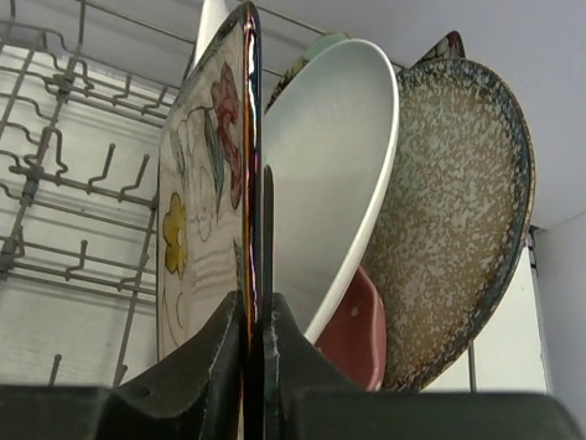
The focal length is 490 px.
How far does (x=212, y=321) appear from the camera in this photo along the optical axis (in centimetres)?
11.3

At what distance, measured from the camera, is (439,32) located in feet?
1.57

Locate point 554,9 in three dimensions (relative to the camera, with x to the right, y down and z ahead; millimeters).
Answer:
(232, -187, 447)

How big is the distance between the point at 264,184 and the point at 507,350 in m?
0.60

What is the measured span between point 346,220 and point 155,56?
13.39 inches

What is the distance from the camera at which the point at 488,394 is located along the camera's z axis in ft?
0.12

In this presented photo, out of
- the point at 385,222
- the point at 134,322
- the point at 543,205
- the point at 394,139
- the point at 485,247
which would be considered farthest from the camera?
the point at 543,205

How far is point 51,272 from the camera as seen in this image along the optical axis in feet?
1.34

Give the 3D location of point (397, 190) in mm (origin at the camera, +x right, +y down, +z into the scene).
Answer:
(82, -23, 387)

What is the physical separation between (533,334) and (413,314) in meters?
0.42

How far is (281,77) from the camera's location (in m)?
0.51

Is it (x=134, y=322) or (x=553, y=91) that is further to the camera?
(x=553, y=91)

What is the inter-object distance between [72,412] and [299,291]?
240 mm

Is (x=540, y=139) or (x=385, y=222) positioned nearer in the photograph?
(x=385, y=222)

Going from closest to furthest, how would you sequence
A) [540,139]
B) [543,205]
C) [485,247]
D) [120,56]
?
[485,247] → [120,56] → [540,139] → [543,205]

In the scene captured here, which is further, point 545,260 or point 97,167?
point 545,260

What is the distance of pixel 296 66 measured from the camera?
1.594ft

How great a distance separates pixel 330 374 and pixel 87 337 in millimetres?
385

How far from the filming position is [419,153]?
0.38 meters

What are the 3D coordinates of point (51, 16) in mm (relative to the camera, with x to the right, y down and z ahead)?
(-234, -196, 469)

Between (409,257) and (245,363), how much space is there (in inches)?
10.79

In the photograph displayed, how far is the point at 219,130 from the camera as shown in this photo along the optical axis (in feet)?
0.47

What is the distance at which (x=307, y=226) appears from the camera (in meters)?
0.30
